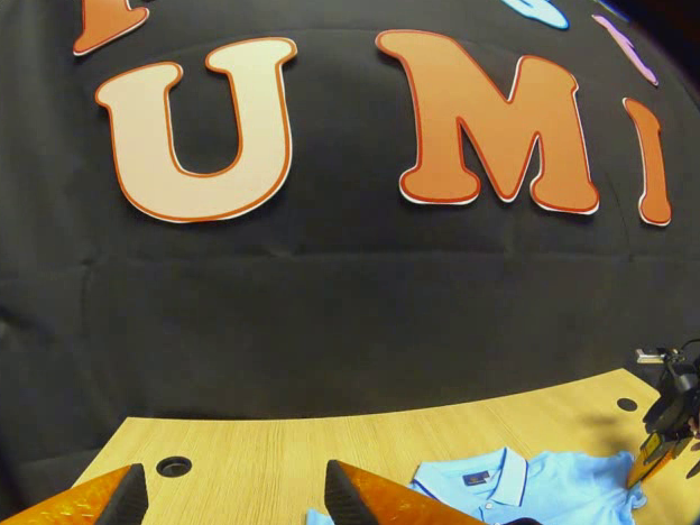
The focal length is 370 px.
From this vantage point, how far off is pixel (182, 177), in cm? Around 46.8 centimeters.
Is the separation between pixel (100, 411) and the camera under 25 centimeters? No
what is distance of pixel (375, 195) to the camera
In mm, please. Its depth is about 494 millimeters.
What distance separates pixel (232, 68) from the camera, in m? Estimated at 0.447 meters.
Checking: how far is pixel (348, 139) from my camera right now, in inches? Somewhere near 18.8 inches.
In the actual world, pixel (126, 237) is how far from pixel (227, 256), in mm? It comes to 169 millimeters.
